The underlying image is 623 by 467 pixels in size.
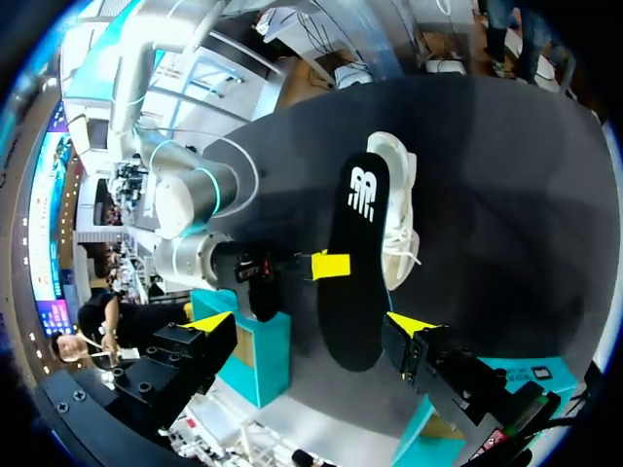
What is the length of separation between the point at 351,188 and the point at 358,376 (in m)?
0.463

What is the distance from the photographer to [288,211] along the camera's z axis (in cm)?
55.7

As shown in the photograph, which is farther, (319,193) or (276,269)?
(319,193)

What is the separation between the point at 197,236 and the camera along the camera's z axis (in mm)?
292

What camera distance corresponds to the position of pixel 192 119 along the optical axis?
9.466 ft

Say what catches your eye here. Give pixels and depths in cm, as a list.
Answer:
- insole (355,263): 21.3 cm

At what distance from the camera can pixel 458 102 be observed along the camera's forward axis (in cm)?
29.1

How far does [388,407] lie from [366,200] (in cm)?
52.7

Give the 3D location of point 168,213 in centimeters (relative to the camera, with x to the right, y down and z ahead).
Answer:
(-24.0, -4.2, 29.0)

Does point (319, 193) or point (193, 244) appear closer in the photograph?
point (193, 244)

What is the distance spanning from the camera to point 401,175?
0.996 ft

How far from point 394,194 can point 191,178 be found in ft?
1.066

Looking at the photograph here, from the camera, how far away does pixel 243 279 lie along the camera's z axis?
20.5 centimetres

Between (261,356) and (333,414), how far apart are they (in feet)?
1.036

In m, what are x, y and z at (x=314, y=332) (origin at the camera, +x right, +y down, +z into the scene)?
(0.013, 0.248, 0.504)

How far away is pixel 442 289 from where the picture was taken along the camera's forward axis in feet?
1.105

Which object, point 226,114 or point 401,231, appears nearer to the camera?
point 401,231

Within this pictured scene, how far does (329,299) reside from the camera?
9.00 inches
